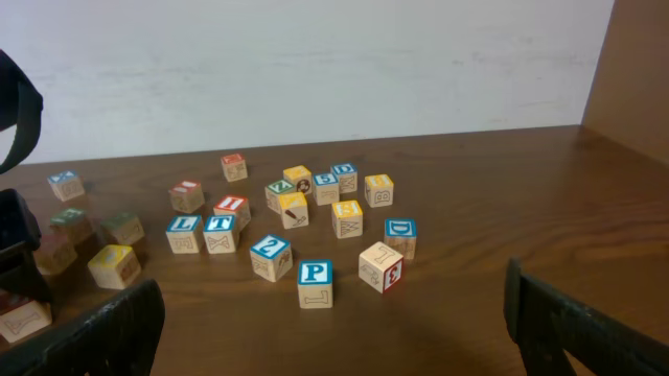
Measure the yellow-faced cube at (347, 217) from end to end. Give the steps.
True span ≈ 4.0 cm
Endpoints: (347, 202), (347, 237)
Span in the image = 237 - 202 = 35 px
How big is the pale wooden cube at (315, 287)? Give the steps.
True span ≈ 4.1 cm
Endpoints: (315, 260), (315, 307)
Span in the image = 307 - 260 = 47 px
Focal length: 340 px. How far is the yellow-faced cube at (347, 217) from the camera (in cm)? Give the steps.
Depth = focal length * true span / span in the image = 340 * 4.0 / 35 = 38.9 cm
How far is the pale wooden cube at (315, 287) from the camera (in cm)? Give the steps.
Depth = focal length * true span / span in the image = 340 * 4.1 / 47 = 29.7 cm
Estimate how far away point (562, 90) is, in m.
0.627
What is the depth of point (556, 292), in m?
0.080
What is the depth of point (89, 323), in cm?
6.9
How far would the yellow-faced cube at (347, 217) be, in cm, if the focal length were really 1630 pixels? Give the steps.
Depth = focal length * true span / span in the image = 1630 * 4.0 / 35 = 186.3 cm
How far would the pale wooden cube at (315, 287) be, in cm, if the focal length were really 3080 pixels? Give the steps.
Depth = focal length * true span / span in the image = 3080 * 4.1 / 47 = 268.7 cm
